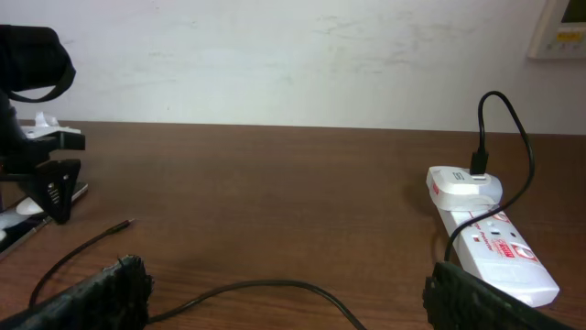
Q: How far does the point at [41, 255] lie from the point of view of this shot?
(A) 33.2 centimeters
(B) 66.7 centimeters
A: (A)
Q: Estimate the camera's range to the point at [77, 143].
(A) 71.1 centimeters
(B) 41.4 centimeters
A: (B)
Q: Is it the point at [341, 80] or the point at [449, 189] that's farther from the camera?
(A) the point at [341, 80]
(B) the point at [449, 189]
A: (A)
Q: Pick the farther one: the point at [457, 19] or the point at [121, 215].
(A) the point at [457, 19]
(B) the point at [121, 215]
A: (A)
Q: Depth reading at the point at [172, 247]?
(A) 131.2 centimeters
(B) 33.9 centimeters
(C) 66.7 centimeters
(D) 258.4 centimeters
A: (B)
Q: Checking: how far is the point at [77, 143] from the point at [457, 19]?
(A) 62.6 centimeters
(B) 430.5 centimeters
(C) 119.1 centimeters
(D) 226.4 centimeters
A: (A)
Q: What distance separates the point at [41, 255] from the point at [121, 215]?
(A) 4.8 centimeters
(B) 8.8 centimeters
A: (B)
